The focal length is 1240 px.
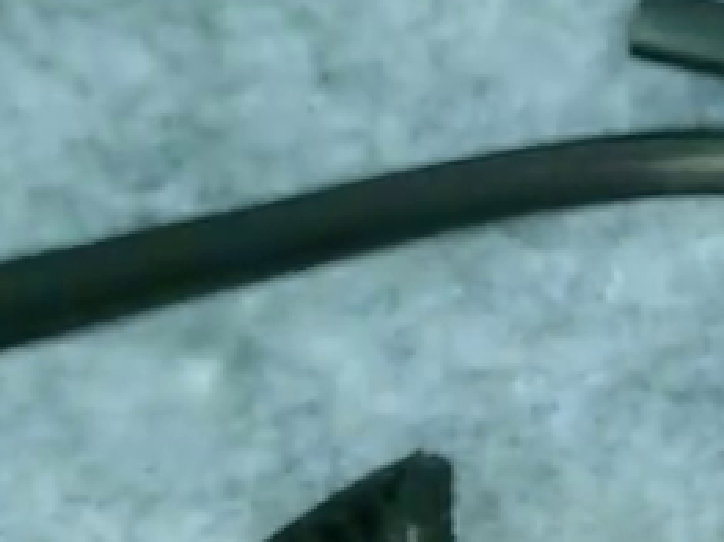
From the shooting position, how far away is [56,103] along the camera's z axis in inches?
6.32

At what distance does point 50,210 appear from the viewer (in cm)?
16.7

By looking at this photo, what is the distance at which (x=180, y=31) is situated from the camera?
0.15 meters

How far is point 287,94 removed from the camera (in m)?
0.16

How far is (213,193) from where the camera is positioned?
0.16m

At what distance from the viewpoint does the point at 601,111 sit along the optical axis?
0.15 meters

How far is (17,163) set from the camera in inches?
6.48

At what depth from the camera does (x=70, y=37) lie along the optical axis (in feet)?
0.51

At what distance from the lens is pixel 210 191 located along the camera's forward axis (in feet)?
0.53
